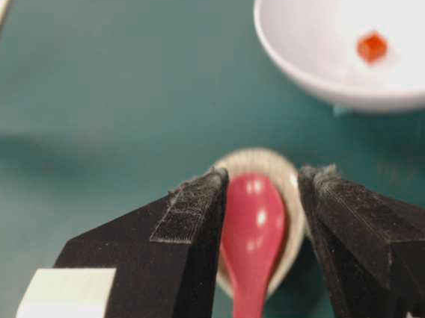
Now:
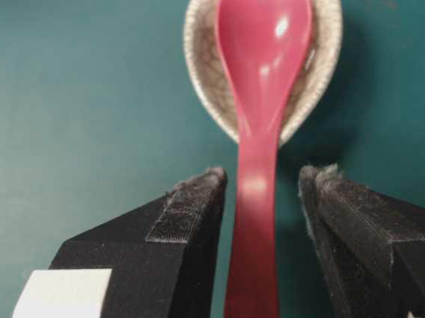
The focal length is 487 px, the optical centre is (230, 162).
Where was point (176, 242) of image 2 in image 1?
on the gripper
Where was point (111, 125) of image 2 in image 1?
hidden
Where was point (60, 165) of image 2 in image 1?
hidden
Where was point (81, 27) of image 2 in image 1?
[121, 204]
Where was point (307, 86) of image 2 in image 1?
[285, 252]
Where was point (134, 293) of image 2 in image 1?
on the gripper
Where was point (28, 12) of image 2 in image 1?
[82, 191]
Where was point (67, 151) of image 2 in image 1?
hidden
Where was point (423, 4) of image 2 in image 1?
[376, 182]
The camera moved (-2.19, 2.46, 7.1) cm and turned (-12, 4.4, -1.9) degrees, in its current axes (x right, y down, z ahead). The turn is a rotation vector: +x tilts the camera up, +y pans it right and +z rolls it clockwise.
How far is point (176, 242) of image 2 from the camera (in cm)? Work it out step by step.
In image 1: it moves with the camera, so can't triangulate
Depth by eye ≈ 9.3 cm
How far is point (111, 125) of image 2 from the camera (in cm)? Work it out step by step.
In image 1: hidden, so can't triangulate
Depth by eye ≈ 21.4 cm
